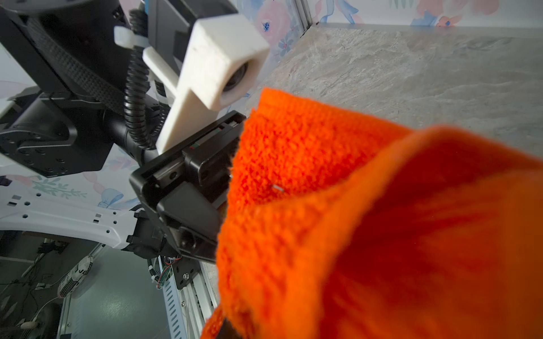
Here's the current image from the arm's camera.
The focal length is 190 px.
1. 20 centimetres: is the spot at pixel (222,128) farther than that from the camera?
No
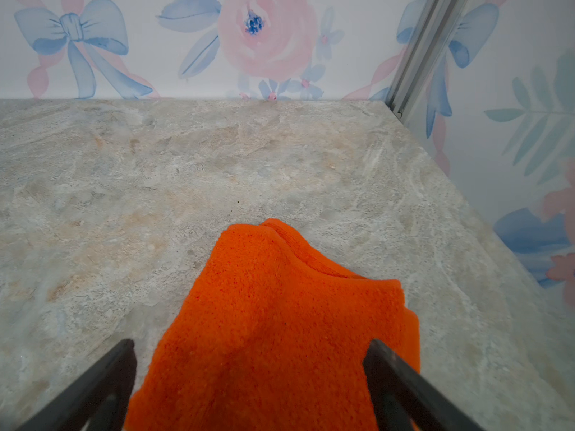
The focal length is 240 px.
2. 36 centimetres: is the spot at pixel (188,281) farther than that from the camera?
No
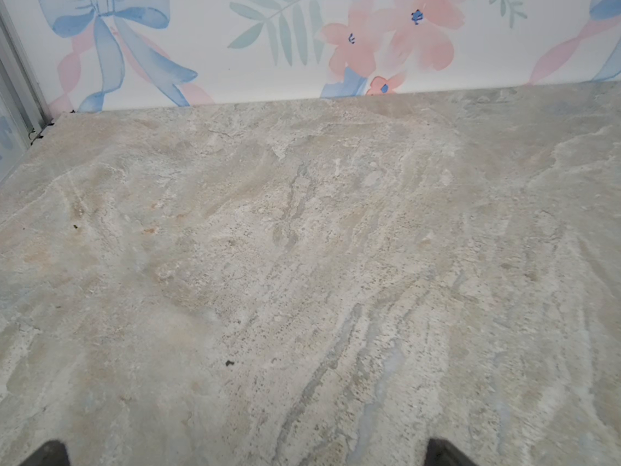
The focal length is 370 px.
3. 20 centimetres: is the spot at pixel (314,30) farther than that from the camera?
Yes
